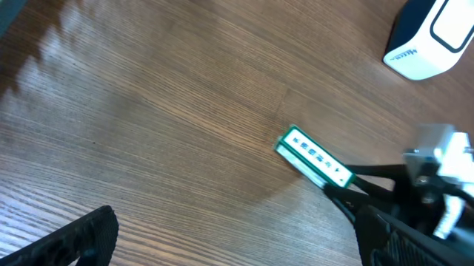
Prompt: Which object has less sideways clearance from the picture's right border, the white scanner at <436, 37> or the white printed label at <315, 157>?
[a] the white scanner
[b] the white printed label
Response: a

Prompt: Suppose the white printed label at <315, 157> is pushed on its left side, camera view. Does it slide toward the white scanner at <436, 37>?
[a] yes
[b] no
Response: a

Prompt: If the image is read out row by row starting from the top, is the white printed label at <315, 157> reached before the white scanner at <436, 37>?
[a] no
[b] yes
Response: a

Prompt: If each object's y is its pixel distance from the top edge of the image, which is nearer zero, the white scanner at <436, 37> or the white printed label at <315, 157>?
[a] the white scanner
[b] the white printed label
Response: a

